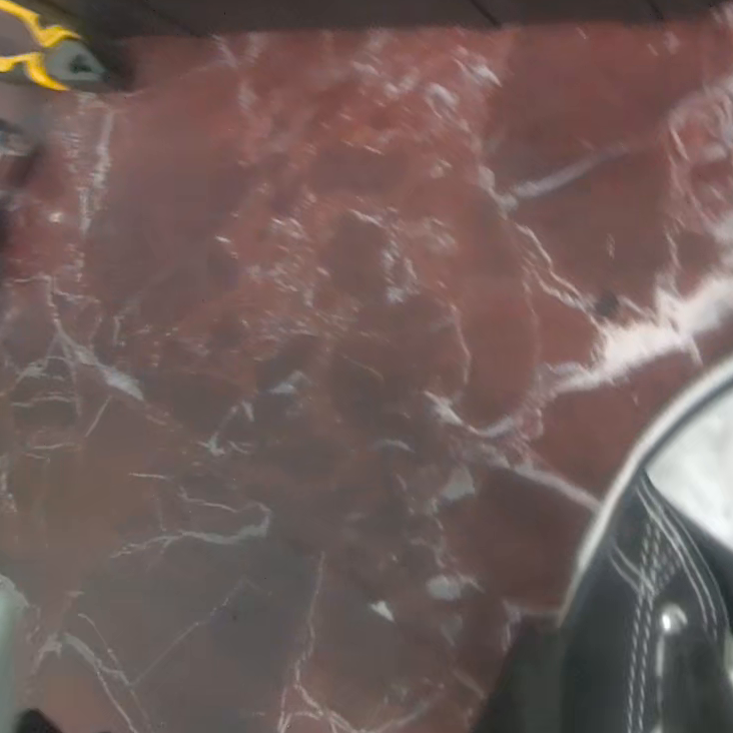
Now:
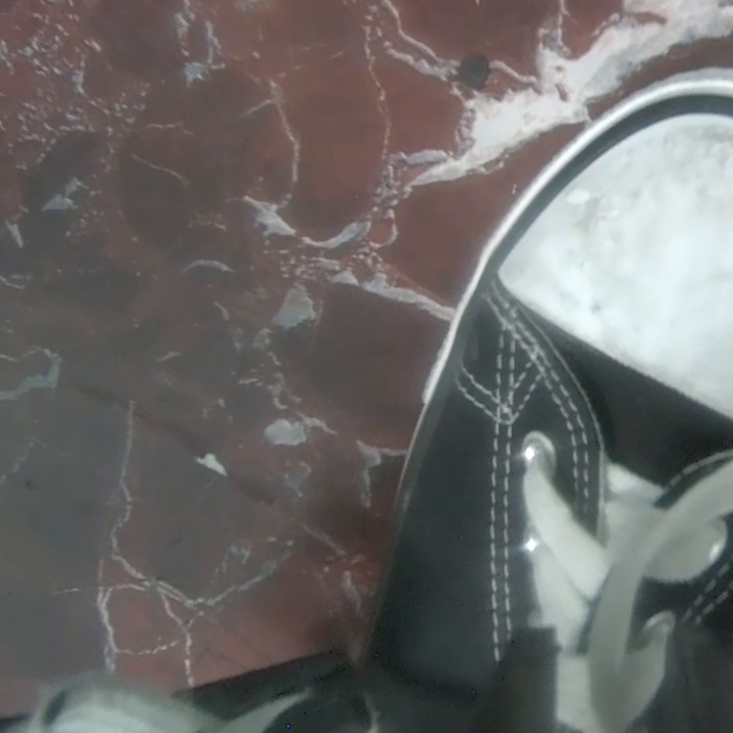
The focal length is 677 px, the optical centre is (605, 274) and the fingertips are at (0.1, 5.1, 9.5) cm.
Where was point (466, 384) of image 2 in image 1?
[617, 560]
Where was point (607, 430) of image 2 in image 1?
[731, 611]
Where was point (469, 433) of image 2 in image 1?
[617, 601]
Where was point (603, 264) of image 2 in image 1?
out of view
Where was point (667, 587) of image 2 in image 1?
out of view
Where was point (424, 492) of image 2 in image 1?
[578, 648]
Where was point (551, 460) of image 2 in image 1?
[684, 630]
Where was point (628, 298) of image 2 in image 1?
out of view
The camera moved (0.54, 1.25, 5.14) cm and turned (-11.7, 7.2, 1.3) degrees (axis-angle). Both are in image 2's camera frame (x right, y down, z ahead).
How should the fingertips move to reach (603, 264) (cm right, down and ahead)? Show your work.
In image 1: out of view, so can't triangulate
Estimated depth ≈ 12.3 cm
Right of the camera = (x − centre x) × depth / focal length = (603 − 605) × 12.3 / 677 = 0.0 cm
Down from the camera = (y − centre y) × depth / focal length = (264 − 274) × 12.3 / 677 = -0.2 cm
From the fingertips = (right, down, depth) − fingertips = (0.0, -0.2, 12.3) − (0.1, 5.1, 9.5) = (-0.1, -5.3, 2.8) cm
Would closing now pinch that exact spot? no
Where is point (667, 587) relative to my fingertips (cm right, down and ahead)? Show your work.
In image 1: out of view, so can't triangulate
Estimated depth ≈ 11.2 cm
Right of the camera ≈ 1.0 cm
Down from the camera ≈ 4.8 cm
From the fingertips = (right, down, depth) − fingertips = (1.0, 4.8, 11.2) − (0.1, 5.1, 9.5) = (0.9, -0.3, 1.7) cm
Would closing now pinch that exact spot? no
